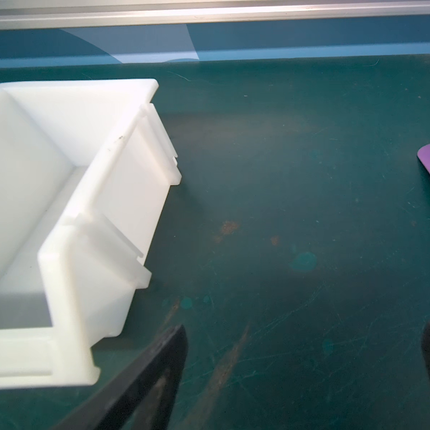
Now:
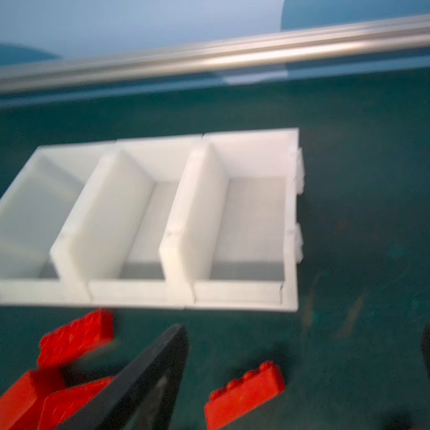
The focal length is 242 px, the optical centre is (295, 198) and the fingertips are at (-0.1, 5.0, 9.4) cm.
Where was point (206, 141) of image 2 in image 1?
out of view
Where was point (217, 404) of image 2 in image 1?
out of view
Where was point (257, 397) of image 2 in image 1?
out of view
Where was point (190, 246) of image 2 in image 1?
out of view
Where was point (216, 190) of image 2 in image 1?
[20, 173]
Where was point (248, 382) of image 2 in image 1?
out of view
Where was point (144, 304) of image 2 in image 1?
out of view
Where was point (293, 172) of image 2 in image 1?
[123, 129]
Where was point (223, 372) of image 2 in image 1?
out of view
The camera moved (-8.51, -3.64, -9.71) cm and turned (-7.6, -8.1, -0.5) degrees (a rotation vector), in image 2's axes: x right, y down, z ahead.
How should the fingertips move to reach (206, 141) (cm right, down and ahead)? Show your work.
Same point in image 1: out of view, so can't triangulate
Depth ≈ 29.3 cm
Right of the camera ≈ -10.8 cm
Down from the camera ≈ -6.5 cm
From the fingertips = (right, down, depth) − fingertips = (-10.8, -6.5, 29.3) − (-0.1, 5.0, 9.4) = (-10.7, -11.5, 19.9) cm
Between the fingers? no
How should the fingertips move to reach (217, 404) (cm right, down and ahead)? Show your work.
Same point in image 1: out of view, so can't triangulate
Depth ≈ 22.0 cm
Right of the camera ≈ -7.1 cm
Down from the camera ≈ 17.5 cm
From the fingertips = (right, down, depth) − fingertips = (-7.1, 17.5, 22.0) − (-0.1, 5.0, 9.4) = (-7.0, 12.5, 12.6) cm
Between the fingers? no
